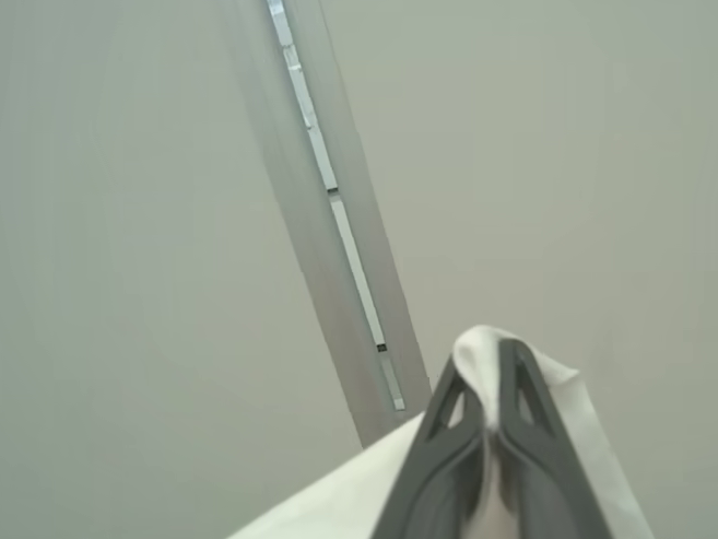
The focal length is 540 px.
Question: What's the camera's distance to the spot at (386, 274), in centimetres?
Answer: About 39.8 cm

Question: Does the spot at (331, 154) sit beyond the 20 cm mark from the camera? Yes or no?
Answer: Yes

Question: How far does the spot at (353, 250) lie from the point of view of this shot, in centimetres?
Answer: About 40.2 cm

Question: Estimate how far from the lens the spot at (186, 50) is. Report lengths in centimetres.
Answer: About 41.6 cm

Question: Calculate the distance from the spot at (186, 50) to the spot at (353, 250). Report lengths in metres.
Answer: About 0.181 m

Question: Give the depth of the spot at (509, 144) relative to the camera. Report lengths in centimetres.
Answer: About 35.4 cm

